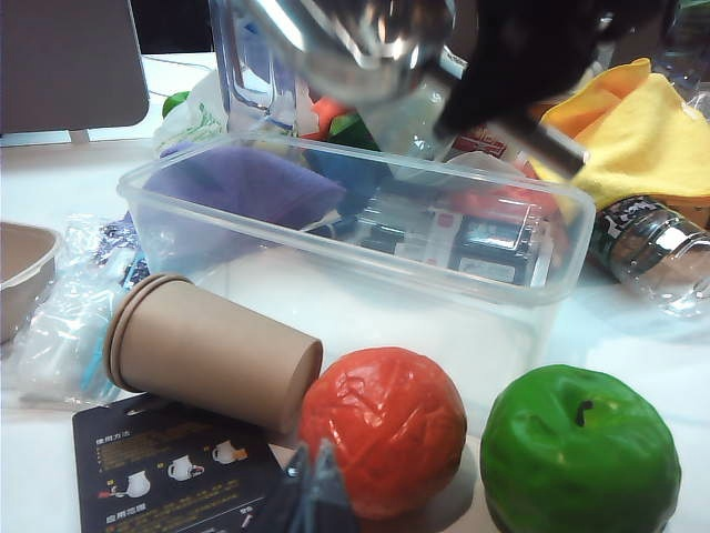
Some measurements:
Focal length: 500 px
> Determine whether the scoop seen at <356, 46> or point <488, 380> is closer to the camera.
I'd say the scoop seen at <356, 46>.
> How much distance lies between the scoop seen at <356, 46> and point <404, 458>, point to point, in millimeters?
178 millimeters or so.
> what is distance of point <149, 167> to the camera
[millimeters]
About 339 millimeters.
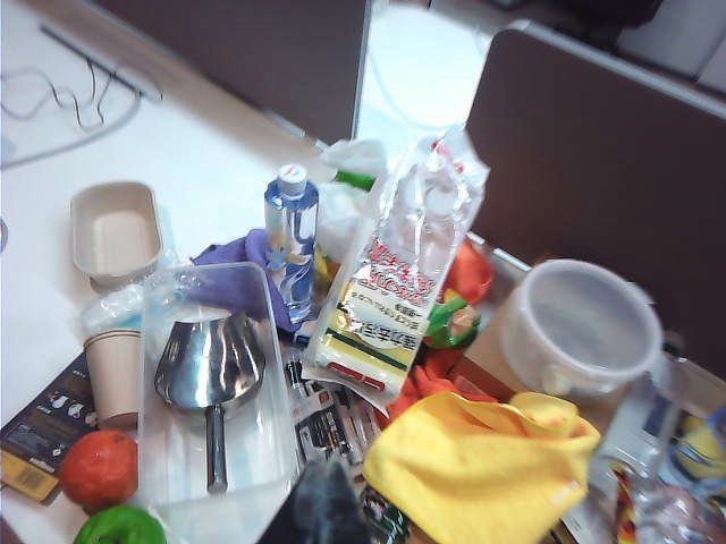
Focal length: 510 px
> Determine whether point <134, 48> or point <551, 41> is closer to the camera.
I'd say point <551, 41>.
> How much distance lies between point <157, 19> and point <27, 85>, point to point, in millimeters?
287 millimeters or so.
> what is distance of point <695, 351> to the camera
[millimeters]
About 704 millimeters.
